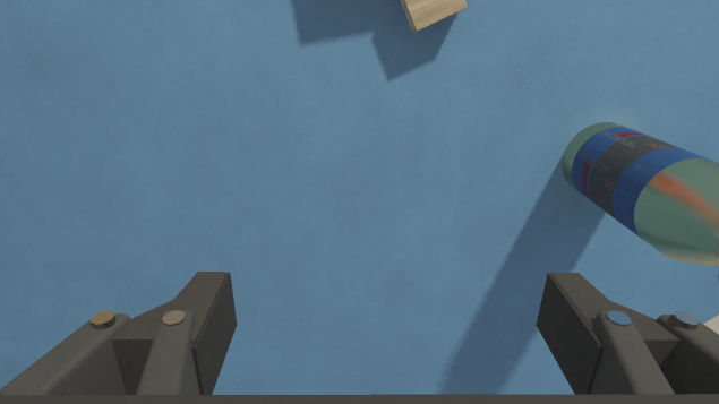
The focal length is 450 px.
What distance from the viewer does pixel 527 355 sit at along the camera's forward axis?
1.255 ft

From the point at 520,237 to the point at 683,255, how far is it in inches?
4.93

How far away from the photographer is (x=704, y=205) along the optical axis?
20.4cm

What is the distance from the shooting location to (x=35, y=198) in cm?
31.6

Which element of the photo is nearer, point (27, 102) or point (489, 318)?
point (27, 102)

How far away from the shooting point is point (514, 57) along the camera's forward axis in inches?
11.34

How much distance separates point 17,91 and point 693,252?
1.308ft

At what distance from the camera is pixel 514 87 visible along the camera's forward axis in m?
0.295

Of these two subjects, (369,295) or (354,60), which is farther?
(369,295)

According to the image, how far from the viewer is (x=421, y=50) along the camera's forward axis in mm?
285

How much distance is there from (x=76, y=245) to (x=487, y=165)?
1.006 feet

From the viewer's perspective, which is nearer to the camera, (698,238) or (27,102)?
(698,238)

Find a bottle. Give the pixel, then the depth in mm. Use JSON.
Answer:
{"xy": [651, 189], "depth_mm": 227}

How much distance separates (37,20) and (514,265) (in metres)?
0.364

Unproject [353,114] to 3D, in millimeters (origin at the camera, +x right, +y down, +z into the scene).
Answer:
(-4, -59, 299)

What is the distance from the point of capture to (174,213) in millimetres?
323

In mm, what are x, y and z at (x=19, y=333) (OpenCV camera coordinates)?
(-274, 106, 359)

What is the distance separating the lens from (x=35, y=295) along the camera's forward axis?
0.346 meters
